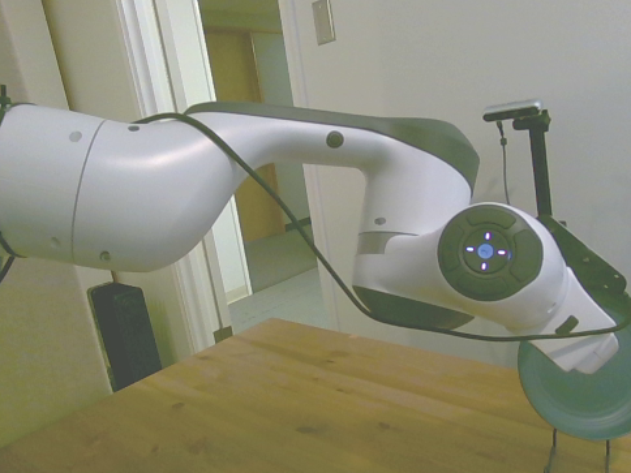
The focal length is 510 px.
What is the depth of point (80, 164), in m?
0.324
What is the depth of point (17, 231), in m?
0.326
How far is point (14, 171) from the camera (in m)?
0.313
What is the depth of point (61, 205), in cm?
32.2
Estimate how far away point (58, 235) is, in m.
0.331
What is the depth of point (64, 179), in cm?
32.0
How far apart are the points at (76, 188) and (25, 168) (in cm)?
3.0
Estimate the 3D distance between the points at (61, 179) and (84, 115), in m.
0.059
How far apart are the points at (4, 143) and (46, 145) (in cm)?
2.3
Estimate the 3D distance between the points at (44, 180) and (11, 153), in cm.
2.5
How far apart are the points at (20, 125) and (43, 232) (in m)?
0.068
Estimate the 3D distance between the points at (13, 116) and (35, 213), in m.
0.064
